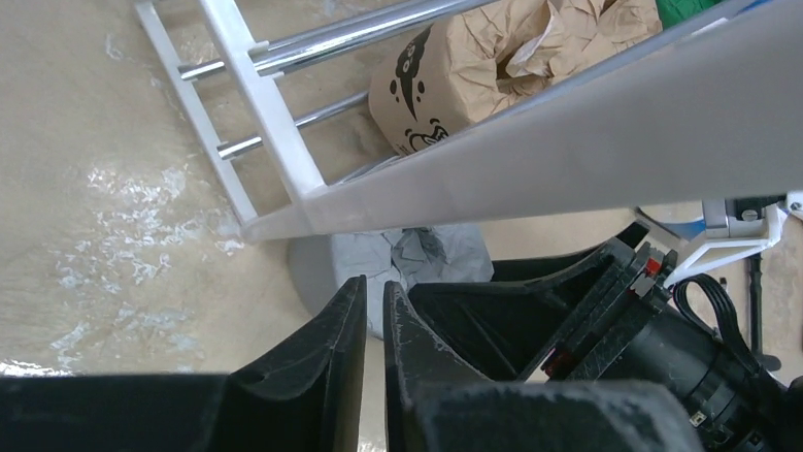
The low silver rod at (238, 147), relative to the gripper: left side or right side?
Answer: left
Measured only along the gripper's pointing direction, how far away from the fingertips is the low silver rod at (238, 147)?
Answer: 0.162 metres from the fingertips.
